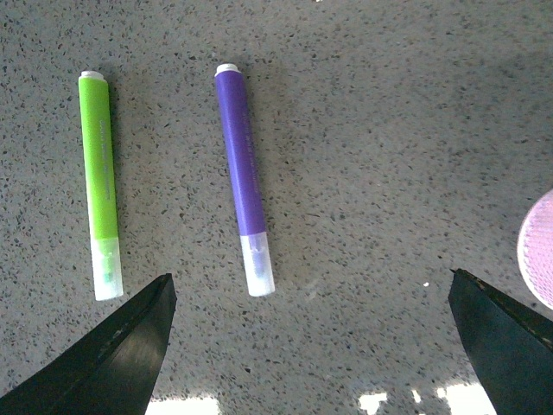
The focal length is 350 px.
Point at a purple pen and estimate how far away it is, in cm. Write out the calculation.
Position in the image: (229, 79)
Edge pixels: (226, 63), (263, 295)
Apparent span = √((263 - 226)² + (295 - 63)²) = 235 px
True span ≈ 13.4 cm
Depth = focal length × true span / apparent span = 350 × 13.4 / 235 = 20.0 cm
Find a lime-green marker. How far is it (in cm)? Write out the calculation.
Position in the image: (92, 86)
Edge pixels: (92, 71), (109, 298)
Apparent span = √((109 - 92)² + (298 - 71)²) = 228 px
True span ≈ 13.2 cm
Depth = focal length × true span / apparent span = 350 × 13.2 / 228 = 20.3 cm
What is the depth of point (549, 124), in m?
0.199
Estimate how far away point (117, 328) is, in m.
0.073
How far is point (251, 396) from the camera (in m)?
0.202
